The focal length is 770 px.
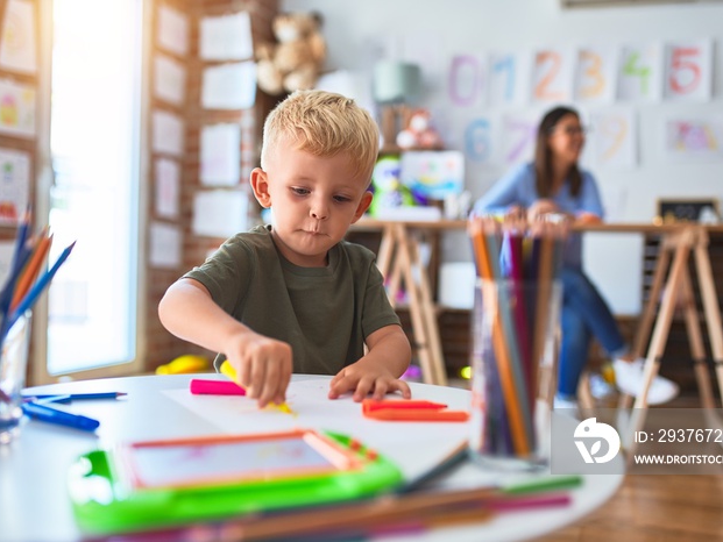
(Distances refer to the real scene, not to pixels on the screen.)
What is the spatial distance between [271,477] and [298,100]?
2.41 ft

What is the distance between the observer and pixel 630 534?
1.66 metres

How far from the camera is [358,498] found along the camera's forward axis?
41 centimetres

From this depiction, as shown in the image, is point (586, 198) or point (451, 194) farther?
point (451, 194)

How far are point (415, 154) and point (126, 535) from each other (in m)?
3.78

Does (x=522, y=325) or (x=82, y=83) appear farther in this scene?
(x=82, y=83)

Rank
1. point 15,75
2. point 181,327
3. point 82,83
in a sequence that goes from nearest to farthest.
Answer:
point 181,327, point 15,75, point 82,83

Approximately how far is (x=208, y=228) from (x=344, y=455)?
350 cm

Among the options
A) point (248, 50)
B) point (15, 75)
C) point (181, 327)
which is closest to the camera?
point (181, 327)

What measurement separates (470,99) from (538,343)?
3726mm

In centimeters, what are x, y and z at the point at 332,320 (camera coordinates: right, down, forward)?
(-4, 7, 113)

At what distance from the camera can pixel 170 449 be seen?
0.53 metres

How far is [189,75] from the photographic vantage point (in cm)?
395

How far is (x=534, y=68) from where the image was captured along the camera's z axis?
4.02 m

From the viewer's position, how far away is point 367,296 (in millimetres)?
1167

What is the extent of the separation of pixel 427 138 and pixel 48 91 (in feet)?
5.95

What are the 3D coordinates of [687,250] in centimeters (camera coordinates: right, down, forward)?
(99, -6, 232)

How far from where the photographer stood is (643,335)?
2761 mm

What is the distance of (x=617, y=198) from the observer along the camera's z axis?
12.9 ft

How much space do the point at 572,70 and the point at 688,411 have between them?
180 centimetres

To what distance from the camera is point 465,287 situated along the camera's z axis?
3979 mm

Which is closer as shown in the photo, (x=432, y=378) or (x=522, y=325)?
(x=522, y=325)

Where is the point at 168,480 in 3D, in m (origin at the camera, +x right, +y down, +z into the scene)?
(-0.11, 0.12, 0.45)
